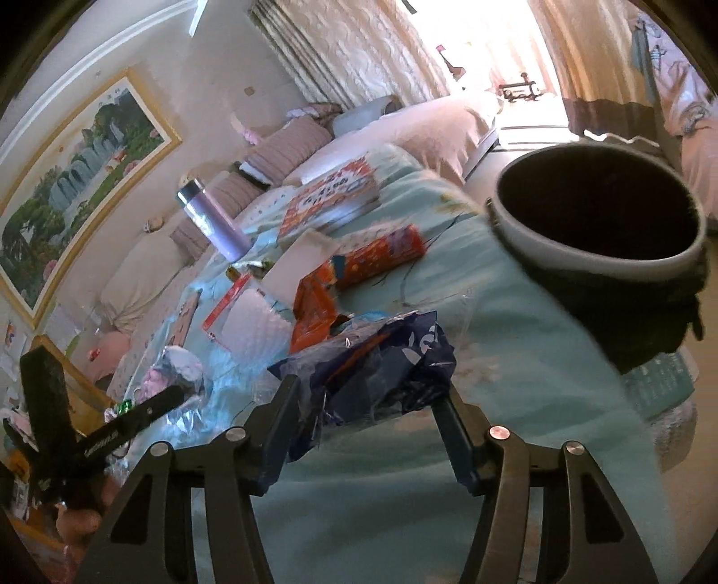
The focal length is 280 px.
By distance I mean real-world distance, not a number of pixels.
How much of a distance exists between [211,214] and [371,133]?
1.245 m

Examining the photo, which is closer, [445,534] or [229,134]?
[445,534]

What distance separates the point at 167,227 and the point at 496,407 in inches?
87.87

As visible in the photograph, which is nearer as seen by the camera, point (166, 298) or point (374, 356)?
point (374, 356)

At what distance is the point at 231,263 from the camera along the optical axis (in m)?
0.518

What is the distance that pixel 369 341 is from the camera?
104 millimetres

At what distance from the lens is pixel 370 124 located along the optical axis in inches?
62.55

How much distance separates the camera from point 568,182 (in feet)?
0.693

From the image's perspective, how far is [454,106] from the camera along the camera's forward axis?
109.4cm

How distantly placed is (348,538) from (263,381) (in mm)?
96

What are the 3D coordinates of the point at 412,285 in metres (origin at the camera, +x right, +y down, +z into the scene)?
(0.038, -0.018, 0.214)

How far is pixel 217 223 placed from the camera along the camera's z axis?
46.5 centimetres

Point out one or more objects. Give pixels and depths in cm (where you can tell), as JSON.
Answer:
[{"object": "bin", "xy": [601, 224]}, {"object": "dark-blue wrapper", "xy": [381, 363], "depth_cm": 9.8}]

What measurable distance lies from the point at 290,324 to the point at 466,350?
142 millimetres

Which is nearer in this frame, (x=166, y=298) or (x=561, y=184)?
(x=561, y=184)

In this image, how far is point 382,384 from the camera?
0.094 meters

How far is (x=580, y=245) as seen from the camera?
9.52 inches

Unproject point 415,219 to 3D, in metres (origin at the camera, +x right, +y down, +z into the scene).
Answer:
(0.053, -0.093, 0.275)
